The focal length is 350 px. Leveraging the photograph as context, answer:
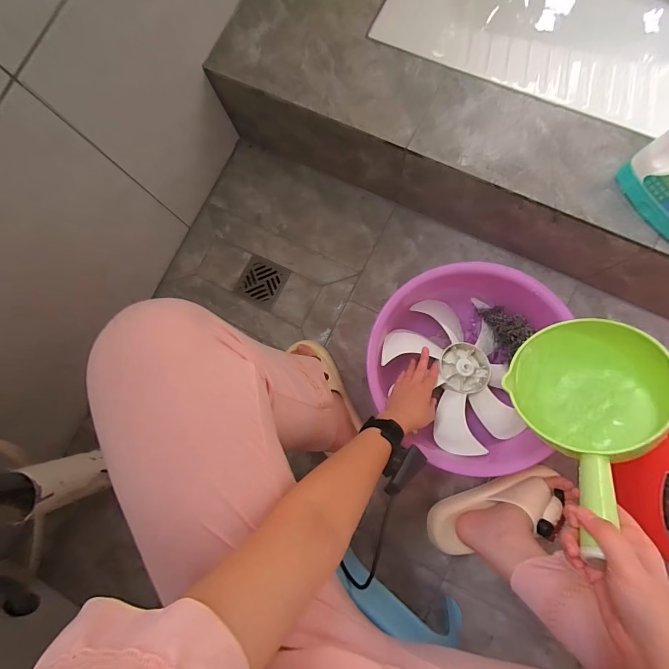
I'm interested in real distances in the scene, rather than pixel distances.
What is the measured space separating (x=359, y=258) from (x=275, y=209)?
218mm

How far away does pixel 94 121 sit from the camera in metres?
0.486

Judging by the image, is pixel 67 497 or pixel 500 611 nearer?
pixel 67 497

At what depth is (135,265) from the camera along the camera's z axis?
715 millimetres

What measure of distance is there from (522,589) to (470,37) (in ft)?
2.770

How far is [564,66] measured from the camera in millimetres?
553

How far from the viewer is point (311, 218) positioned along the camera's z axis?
0.748 meters

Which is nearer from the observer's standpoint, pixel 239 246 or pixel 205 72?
pixel 205 72

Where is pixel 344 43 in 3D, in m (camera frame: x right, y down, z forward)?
(0.017, -0.491, 0.584)

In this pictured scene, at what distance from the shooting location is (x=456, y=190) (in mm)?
592

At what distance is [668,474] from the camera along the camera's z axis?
50.2cm

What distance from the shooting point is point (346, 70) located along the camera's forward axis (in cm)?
58.1

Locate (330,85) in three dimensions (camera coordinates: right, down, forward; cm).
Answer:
(-0.7, -41.8, 58.0)

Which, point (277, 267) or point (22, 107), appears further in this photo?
point (277, 267)

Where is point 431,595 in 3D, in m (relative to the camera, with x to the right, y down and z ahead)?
(0.177, 0.477, 0.633)

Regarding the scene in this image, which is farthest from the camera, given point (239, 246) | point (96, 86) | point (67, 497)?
point (239, 246)

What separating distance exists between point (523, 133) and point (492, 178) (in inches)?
3.38

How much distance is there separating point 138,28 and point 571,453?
785mm

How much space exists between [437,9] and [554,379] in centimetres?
63.0

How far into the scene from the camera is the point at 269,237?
760mm

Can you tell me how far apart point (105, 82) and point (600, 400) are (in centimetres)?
81.0

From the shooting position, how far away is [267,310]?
74.3 centimetres

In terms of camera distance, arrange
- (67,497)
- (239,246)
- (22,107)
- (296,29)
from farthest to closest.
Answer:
(239,246)
(296,29)
(67,497)
(22,107)
